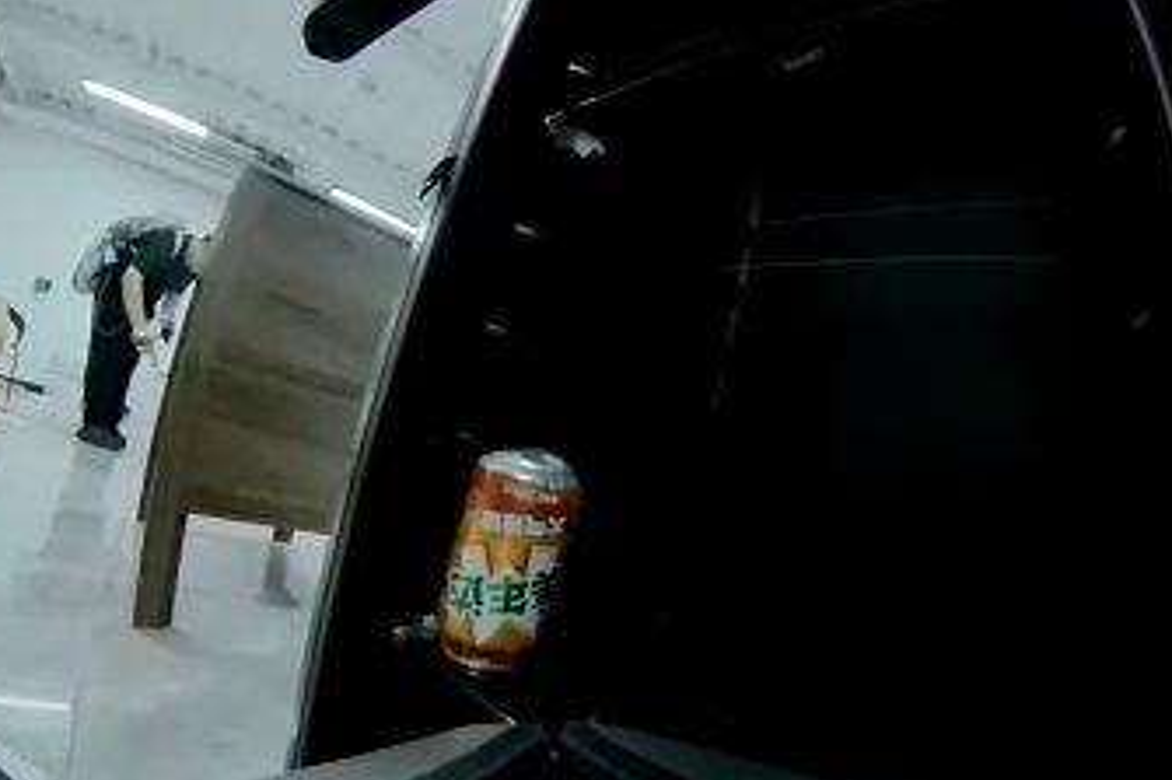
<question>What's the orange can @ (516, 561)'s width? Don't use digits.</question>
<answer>Fifty-eight millimetres</answer>
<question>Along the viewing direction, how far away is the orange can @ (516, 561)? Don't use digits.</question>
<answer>Two hundred sixty-three millimetres</answer>
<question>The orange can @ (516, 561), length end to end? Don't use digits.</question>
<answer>One hundred twenty-two millimetres</answer>
